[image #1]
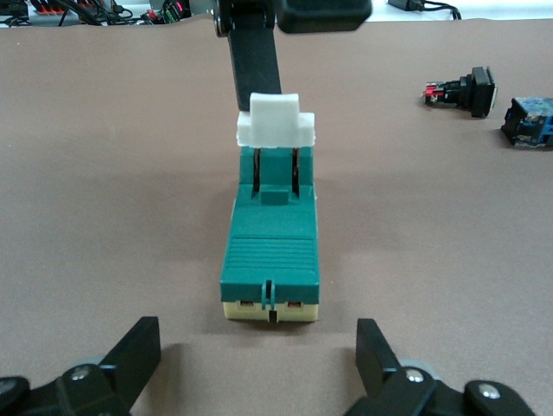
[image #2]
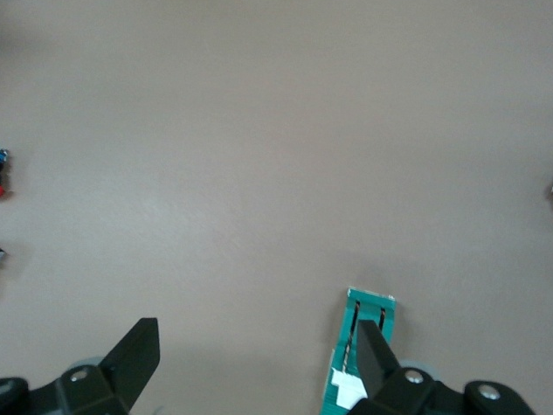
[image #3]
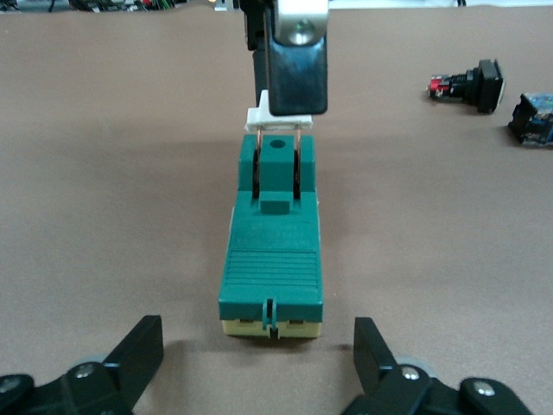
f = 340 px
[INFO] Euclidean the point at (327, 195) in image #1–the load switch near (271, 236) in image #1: 8.6 cm
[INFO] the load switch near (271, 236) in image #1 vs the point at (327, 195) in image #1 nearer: the load switch near (271, 236) in image #1
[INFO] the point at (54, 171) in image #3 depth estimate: 24.9 cm
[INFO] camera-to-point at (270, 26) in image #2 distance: 45.3 cm
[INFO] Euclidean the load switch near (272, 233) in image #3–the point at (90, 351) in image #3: 9.8 cm
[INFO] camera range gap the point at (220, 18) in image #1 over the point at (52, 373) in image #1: 3.3 cm
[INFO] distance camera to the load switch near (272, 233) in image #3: 16.0 cm
